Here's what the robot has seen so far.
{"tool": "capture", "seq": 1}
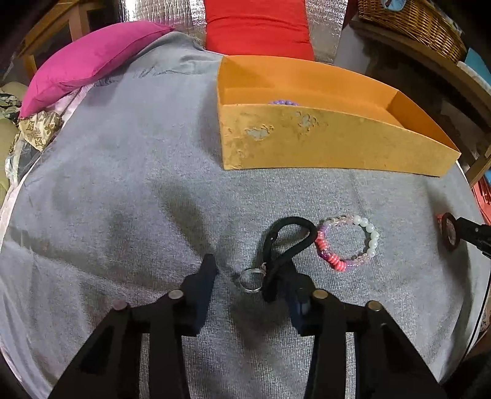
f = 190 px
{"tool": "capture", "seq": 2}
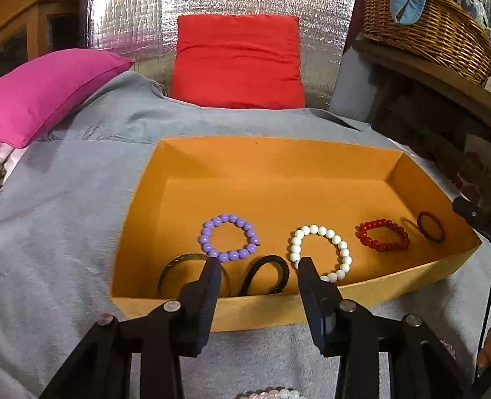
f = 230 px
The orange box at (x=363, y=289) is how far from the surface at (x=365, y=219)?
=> 14.8 centimetres
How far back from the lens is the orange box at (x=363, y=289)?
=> 13.3 centimetres
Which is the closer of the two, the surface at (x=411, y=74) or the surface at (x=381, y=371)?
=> The surface at (x=381, y=371)
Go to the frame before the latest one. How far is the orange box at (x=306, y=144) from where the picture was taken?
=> 13.8 centimetres
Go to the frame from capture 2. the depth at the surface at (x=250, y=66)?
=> 58.5 centimetres
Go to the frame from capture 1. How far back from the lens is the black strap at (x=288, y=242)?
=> 13.0 centimetres
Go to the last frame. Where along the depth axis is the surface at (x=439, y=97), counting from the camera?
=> 56.7 centimetres
